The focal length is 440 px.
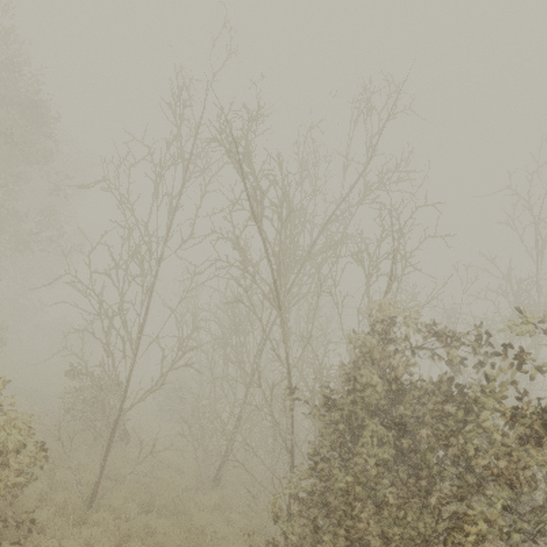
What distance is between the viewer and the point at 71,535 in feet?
28.0

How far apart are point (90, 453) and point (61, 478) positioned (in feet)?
7.81

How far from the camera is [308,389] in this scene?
30.4 ft

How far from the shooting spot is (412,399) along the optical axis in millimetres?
7364

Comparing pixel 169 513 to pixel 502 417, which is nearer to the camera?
pixel 502 417

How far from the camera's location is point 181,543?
9.38 metres

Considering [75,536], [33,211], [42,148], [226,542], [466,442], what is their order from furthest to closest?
1. [33,211]
2. [42,148]
3. [226,542]
4. [75,536]
5. [466,442]

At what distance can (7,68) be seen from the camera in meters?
17.1

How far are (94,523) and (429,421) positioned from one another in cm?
764

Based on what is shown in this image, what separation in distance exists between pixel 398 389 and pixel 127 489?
8543mm

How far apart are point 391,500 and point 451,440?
1.22 meters

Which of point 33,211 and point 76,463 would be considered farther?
point 33,211

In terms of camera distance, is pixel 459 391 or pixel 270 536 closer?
pixel 459 391

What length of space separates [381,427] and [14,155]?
1650 cm

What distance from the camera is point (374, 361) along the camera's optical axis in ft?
24.2

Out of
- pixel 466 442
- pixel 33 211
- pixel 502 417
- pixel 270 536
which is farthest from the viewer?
pixel 33 211

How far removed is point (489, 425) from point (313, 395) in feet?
15.8

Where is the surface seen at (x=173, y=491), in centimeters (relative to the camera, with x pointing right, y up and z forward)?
(-309, -678, 1281)

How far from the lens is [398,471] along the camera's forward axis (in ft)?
23.7

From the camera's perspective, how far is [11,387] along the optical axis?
67.6 feet

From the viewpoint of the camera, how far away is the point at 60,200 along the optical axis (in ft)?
110

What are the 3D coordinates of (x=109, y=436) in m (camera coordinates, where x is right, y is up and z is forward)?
(-3.95, -3.96, 10.06)
